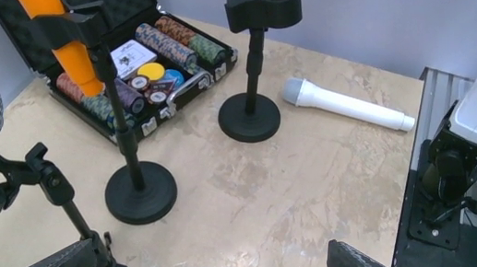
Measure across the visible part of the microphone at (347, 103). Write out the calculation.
True size ≈ 23.4 cm
Edges: (283, 88), (414, 120)
Size in the image = sqrt((414 - 283)^2 + (120 - 88)^2) = 135 px
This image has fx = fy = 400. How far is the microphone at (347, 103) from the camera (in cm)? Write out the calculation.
Distance from the camera = focal length * true size / size in the image = 400 * 23.4 / 135 = 69.3 cm
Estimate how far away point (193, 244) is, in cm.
57.3
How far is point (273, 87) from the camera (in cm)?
75.7
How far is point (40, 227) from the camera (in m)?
0.582
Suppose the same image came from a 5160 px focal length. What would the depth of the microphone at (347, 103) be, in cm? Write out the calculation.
Distance from the camera = focal length * true size / size in the image = 5160 * 23.4 / 135 = 894.4 cm
